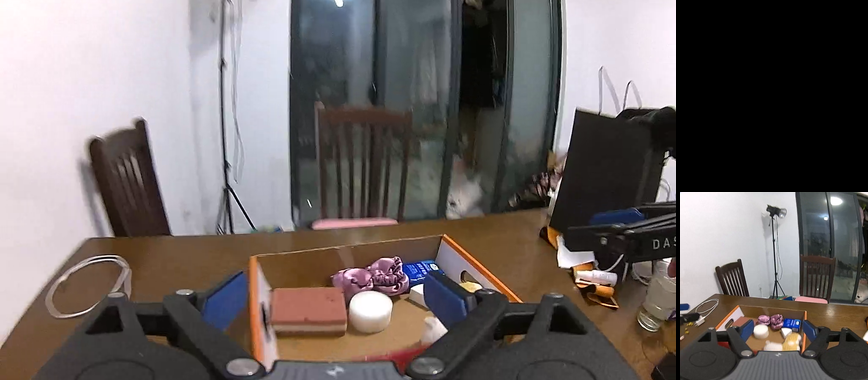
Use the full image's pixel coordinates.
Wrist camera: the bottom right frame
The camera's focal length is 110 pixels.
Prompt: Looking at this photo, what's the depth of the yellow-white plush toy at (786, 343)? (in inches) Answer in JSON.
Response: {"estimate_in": 11.6}

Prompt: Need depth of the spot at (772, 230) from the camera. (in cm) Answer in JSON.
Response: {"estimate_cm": 171.6}

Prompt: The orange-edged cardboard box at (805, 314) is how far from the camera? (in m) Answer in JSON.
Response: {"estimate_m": 0.396}

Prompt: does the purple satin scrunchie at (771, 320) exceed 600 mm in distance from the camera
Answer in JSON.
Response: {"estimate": false}

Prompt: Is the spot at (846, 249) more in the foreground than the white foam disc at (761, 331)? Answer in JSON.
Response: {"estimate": false}

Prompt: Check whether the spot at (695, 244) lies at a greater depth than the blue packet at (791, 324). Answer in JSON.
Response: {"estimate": true}

